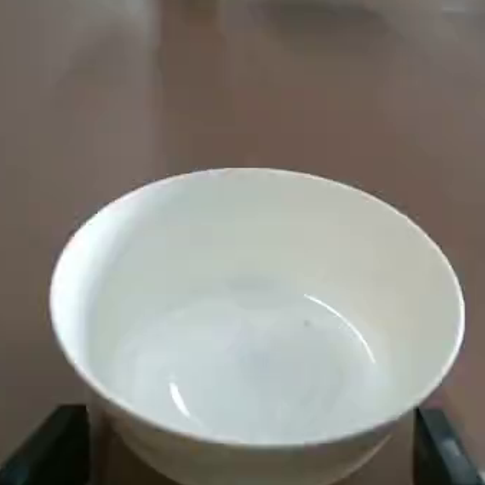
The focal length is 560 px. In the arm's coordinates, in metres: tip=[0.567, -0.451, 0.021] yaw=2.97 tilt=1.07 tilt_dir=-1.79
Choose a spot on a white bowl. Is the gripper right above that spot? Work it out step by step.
White bowl: pixel (256, 326)
Going straight down, the gripper lands at: (252, 438)
Offset right in the picture ~ -0.001 m
Offset up in the picture ~ 0.040 m
Picture right, in the arm's axes = (cos(yaw), sin(yaw)) = (cos(2.97), sin(2.97)) = (-0.985, 0.171)
Picture up, in the arm's axes = (-sin(yaw), cos(yaw)) = (-0.171, -0.985)
Move = offset right * picture right + offset up * picture up = -0.001 * (-0.985, 0.171) + 0.040 * (-0.171, -0.985) = (-0.006, -0.040) m
Target = tip + move = (0.567, -0.451) + (-0.006, -0.040) = (0.561, -0.491) m
Length of the move = sqrt((-0.006)**2 + (-0.040)**2) = 0.040 m
Lined up (within 0.02 m)? 0.040 >= 0.02, so no
